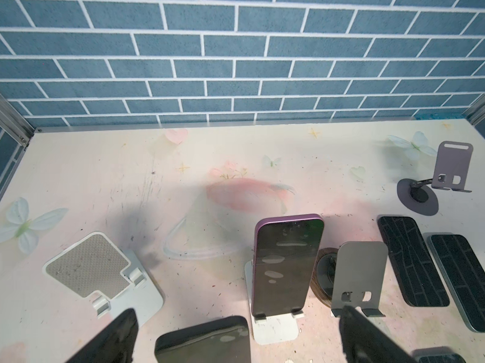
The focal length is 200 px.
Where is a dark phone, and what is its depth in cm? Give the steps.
Pixel: (204, 341)
Endpoints: (157, 339), (249, 339)
Span in the image = 249 − 157 = 92 px
Physical span ≈ 7.0 cm
Distance from the camera = focal length × physical span ÷ span in the image = 200 × 7.0 ÷ 92 = 15.2 cm
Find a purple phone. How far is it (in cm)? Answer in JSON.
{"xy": [286, 266], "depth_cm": 22.5}
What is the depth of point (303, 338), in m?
0.297
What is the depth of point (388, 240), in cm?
37.2
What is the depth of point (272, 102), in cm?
49.6
